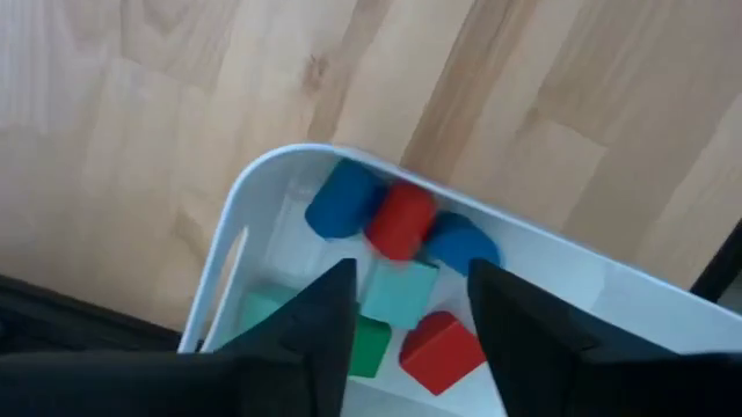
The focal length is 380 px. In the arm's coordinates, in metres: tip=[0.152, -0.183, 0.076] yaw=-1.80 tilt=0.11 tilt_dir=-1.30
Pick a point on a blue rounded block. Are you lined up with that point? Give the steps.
Blue rounded block: at (343, 206)
Going straight down, the gripper lands at: (386, 221)
Offset right in the picture ≈ -0.017 m
Offset up in the picture ≈ 0.004 m
Picture right, in the arm's axes = (cos(yaw), sin(yaw)) = (cos(-1.80), sin(-1.80)) = (-0.227, -0.974)
Picture up, in the arm's axes = (-sin(yaw), cos(yaw)) = (0.974, -0.227)
Move = offset right * picture right + offset up * picture up = -0.017 * (-0.227, -0.974) + 0.004 * (0.974, -0.227) = (0.008, 0.016) m
Goal = tip + move = (0.152, -0.183) + (0.008, 0.016) = (0.160, -0.167) m
Distance to move = sqrt(0.008^2 + 0.016^2) = 0.018 m
Lined up (within 0.02 m)? 0.018 < 0.02, so yes
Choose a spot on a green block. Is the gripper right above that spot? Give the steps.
Green block: at (372, 337)
Going straight down, the gripper lands at: (386, 221)
Offset right in the picture ≈ -0.004 m
Offset up in the picture ≈ -0.066 m
Picture right, in the arm's axes = (cos(yaw), sin(yaw)) = (cos(-1.80), sin(-1.80)) = (-0.227, -0.974)
Picture up, in the arm's axes = (-sin(yaw), cos(yaw)) = (0.974, -0.227)
Move = offset right * picture right + offset up * picture up = -0.004 * (-0.227, -0.974) + (-0.066) * (0.974, -0.227) = (-0.063, 0.019) m
Goal = tip + move = (0.152, -0.183) + (-0.063, 0.019) = (0.089, -0.164) m
Distance to move = sqrt((-0.063)^2 + 0.019^2) = 0.066 m
Lined up (within 0.02 m)? 0.066 >= 0.02, so no
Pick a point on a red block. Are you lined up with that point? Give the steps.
Red block: at (442, 355)
Going straight down, the gripper lands at: (386, 221)
Offset right in the picture ≈ 0.029 m
Offset up in the picture ≈ -0.073 m
Picture right, in the arm's axes = (cos(yaw), sin(yaw)) = (cos(-1.80), sin(-1.80)) = (-0.227, -0.974)
Picture up, in the arm's axes = (-sin(yaw), cos(yaw)) = (0.974, -0.227)
Move = offset right * picture right + offset up * picture up = 0.029 * (-0.227, -0.974) + (-0.073) * (0.974, -0.227) = (-0.078, -0.012) m
Goal = tip + move = (0.152, -0.183) + (-0.078, -0.012) = (0.074, -0.195) m
Distance to move = sqrt((-0.078)^2 + (-0.012)^2) = 0.079 m
Lined up (within 0.02 m)? 0.079 >= 0.02, so no
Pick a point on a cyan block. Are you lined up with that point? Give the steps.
Cyan block: at (402, 282)
Going straight down, the gripper lands at: (386, 221)
Offset right in the picture ≈ 0.010 m
Offset up in the picture ≈ -0.035 m
Picture right, in the arm's axes = (cos(yaw), sin(yaw)) = (cos(-1.80), sin(-1.80)) = (-0.227, -0.974)
Picture up, in the arm's axes = (-sin(yaw), cos(yaw)) = (0.974, -0.227)
Move = offset right * picture right + offset up * picture up = 0.010 * (-0.227, -0.974) + (-0.035) * (0.974, -0.227) = (-0.036, -0.002) m
Goal = tip + move = (0.152, -0.183) + (-0.036, -0.002) = (0.116, -0.185) m
Distance to move = sqrt((-0.036)^2 + (-0.002)^2) = 0.036 m
Lined up (within 0.02 m)? 0.036 >= 0.02, so no
